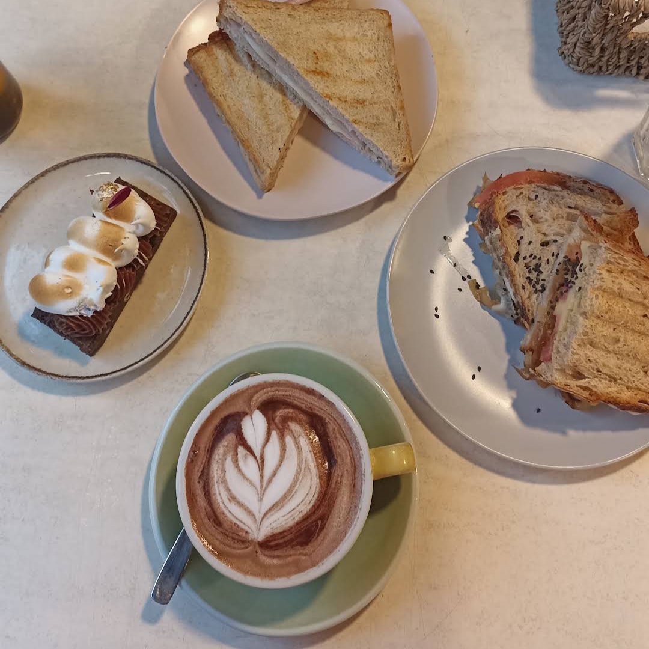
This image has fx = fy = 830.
<question>How long is the metal teaspoon at pixel (180,549), measured along its longest visible side? Measure in millimetres. Tell me briefly.</question>
<answer>around 126 mm</answer>
<question>How wide does the green saucer at pixel (377,527) measure? Measure in millimetres. Answer in a sentence.</question>
<answer>It measures about 150 mm.</answer>
<question>How much jaw opening does the hot chocolate drink at pixel (274,479) require? Measure in millimetres. Answer in a sentence.</question>
<answer>I'd put it at 95 mm.</answer>
